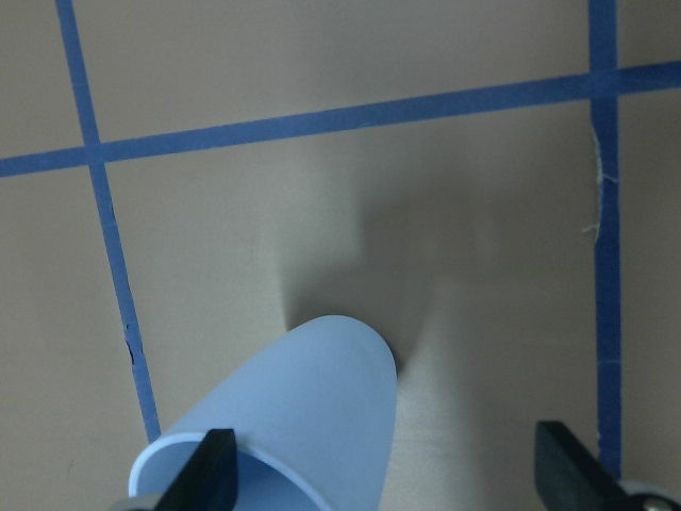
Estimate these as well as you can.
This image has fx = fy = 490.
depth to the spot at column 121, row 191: 257 millimeters
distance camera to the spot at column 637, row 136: 195 millimeters
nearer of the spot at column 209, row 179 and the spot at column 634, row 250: the spot at column 634, row 250
